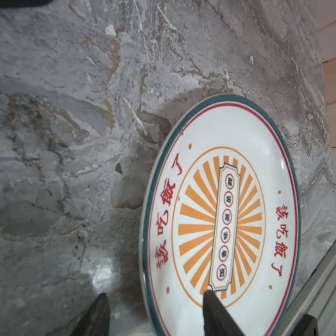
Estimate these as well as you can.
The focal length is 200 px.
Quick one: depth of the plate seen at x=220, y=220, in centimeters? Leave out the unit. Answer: 15.0
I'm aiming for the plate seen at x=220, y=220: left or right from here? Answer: right
